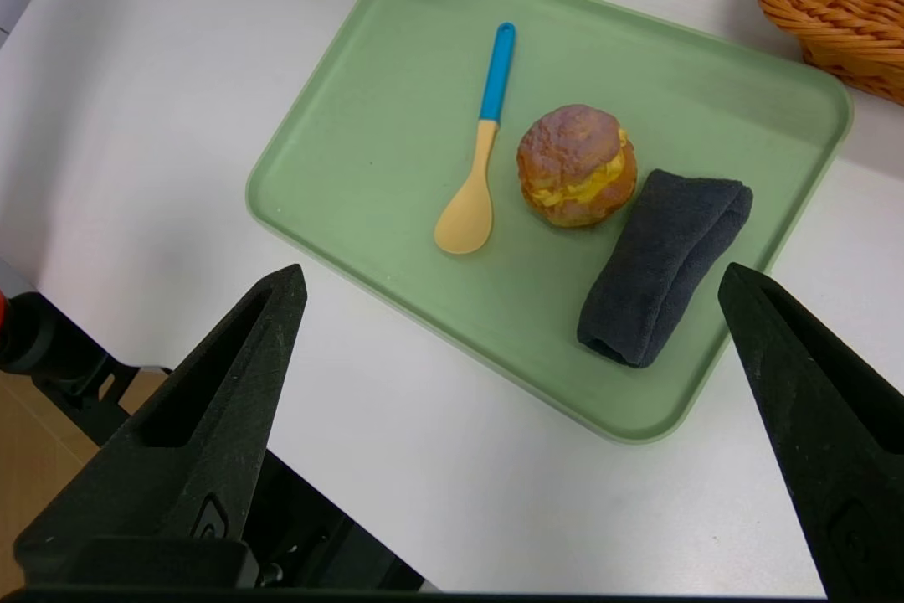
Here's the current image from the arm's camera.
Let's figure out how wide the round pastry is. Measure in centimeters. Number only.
7.3
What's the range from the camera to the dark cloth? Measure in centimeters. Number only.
31.1
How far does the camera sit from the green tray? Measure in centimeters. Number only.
36.4
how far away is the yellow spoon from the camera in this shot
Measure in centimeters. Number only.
39.7
